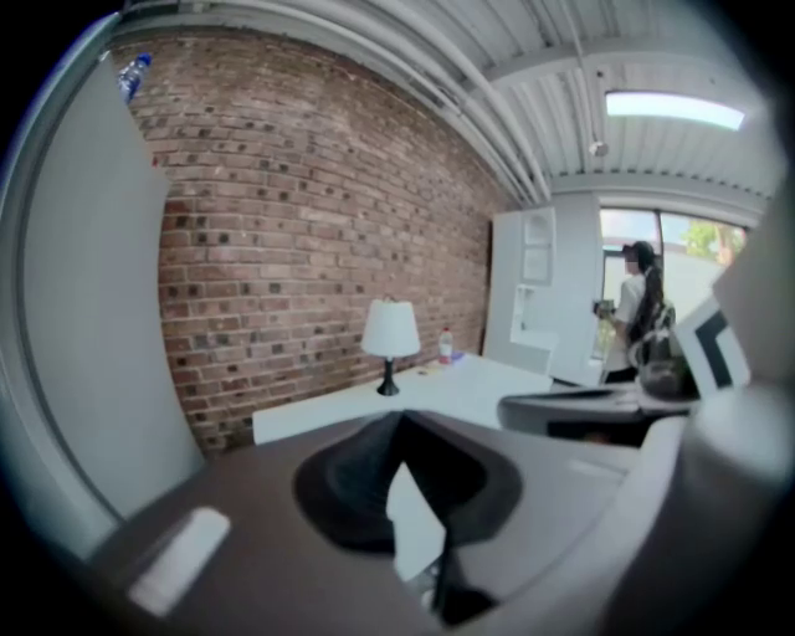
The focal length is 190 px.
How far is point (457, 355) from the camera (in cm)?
109.2
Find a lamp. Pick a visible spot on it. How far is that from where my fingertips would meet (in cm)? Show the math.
Where the fingertips would meet: at (412, 403), depth ≈ 11.0 cm
Lamp: at (390, 337), depth ≈ 59.7 cm
Forward = object depth - fingertip depth = 59.7 - 11.0 = 48.7 cm
Right of the fingertips ≈ -3.6 cm
Down from the fingertips ≈ 1.1 cm
Total distance = sqrt(forward^2 + right^2 + down^2) = sqrt(48.7^2 + (-3.6)^2 + 1.1^2) = 48.8 cm
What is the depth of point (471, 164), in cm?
130.4
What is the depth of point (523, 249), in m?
1.376
